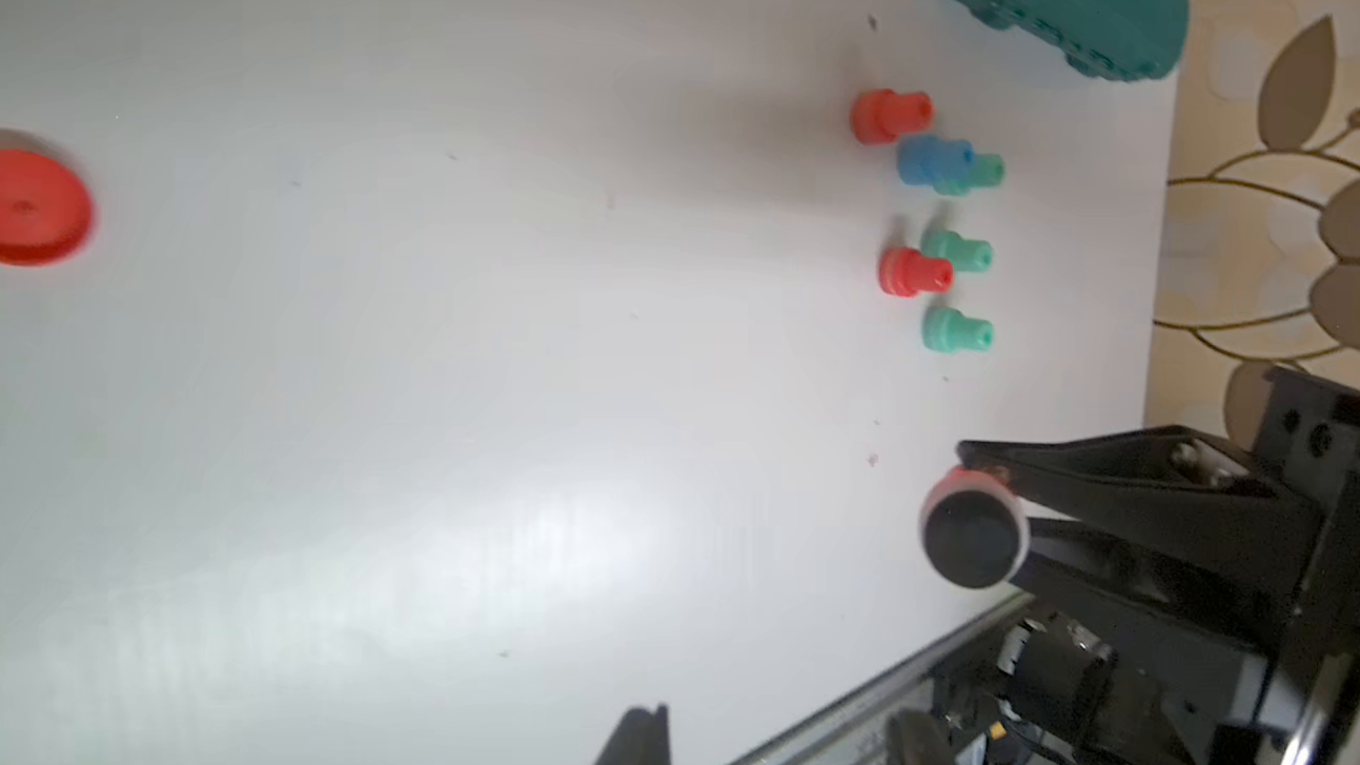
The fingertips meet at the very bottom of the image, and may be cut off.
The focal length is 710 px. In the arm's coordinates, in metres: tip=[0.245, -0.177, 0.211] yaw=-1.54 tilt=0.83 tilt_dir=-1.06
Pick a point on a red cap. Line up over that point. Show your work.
Red cap: pixel (14, 198)
Going straight down, the gripper lands at: (368, 454)
Offset right in the image ≈ -0.074 m
Offset up in the image ≈ 0.075 m
Image right, in the arm's axes = (cos(yaw), sin(yaw)) = (cos(-1.54), sin(-1.54)) = (0.031, -1.000)
Image up, in the arm's axes = (-sin(yaw), cos(yaw)) = (1.000, 0.031)
Move = offset right × image right + offset up × image up = -0.074 × (0.031, -1.000) + 0.075 × (1.000, 0.031) = (0.073, 0.076) m
Goal = tip + move = (0.245, -0.177) + (0.073, 0.076) = (0.318, -0.101) m
Distance to move = √(0.073² + 0.076²) = 0.105 m
Lined up before moving (within 0.02 m)? 0.105 ≥ 0.02, so no
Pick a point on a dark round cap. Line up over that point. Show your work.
Dark round cap: pixel (967, 530)
Going straight down, the gripper lands at: (368, 454)
Offset right in the image ≈ 0.095 m
Offset up in the image ≈ -0.004 m
Image right, in the arm's axes = (cos(yaw), sin(yaw)) = (cos(-1.54), sin(-1.54)) = (0.031, -1.000)
Image up, in the arm's axes = (-sin(yaw), cos(yaw)) = (1.000, 0.031)
Move = offset right × image right + offset up × image up = 0.095 × (0.031, -1.000) + (-0.004) × (1.000, 0.031) = (-0.001, -0.095) m
Goal = tip + move = (0.245, -0.177) + (-0.001, -0.095) = (0.244, -0.272) m
Distance to move = √((-0.001)² + (-0.095)²) = 0.095 m
Lined up before moving (within 0.02 m)? 0.095 ≥ 0.02, so no
